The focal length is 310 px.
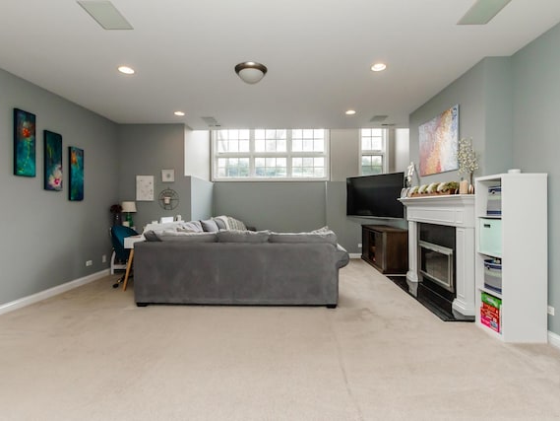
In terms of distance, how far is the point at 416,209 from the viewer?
4.57 meters

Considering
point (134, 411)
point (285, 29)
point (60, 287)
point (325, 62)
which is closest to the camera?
point (134, 411)

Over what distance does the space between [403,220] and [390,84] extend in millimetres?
2969

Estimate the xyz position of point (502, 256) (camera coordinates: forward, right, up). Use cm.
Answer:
(281, 193, -40)

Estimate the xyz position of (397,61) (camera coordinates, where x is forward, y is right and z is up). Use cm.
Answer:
(329, 120, 153)

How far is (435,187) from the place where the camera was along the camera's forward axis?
3.99 m

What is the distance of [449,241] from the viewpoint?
13.2 ft

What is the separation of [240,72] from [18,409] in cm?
314

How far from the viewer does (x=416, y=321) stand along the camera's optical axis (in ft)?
10.5

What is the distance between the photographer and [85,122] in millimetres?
4692

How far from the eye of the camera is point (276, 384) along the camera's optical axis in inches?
80.4

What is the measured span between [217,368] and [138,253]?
1.90 m

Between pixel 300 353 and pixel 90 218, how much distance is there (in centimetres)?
405

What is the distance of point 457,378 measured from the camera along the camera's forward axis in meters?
2.15

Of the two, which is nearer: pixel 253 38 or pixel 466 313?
pixel 253 38

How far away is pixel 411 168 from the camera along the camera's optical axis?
5009mm

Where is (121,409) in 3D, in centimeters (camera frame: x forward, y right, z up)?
(175, -90, -113)

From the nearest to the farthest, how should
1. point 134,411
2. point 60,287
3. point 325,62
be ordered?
1. point 134,411
2. point 325,62
3. point 60,287

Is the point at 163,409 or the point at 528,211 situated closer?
the point at 163,409

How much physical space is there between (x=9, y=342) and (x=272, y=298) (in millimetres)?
2433

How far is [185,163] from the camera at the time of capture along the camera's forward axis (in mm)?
5747

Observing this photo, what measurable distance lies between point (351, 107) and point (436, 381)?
149 inches

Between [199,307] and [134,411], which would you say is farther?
[199,307]
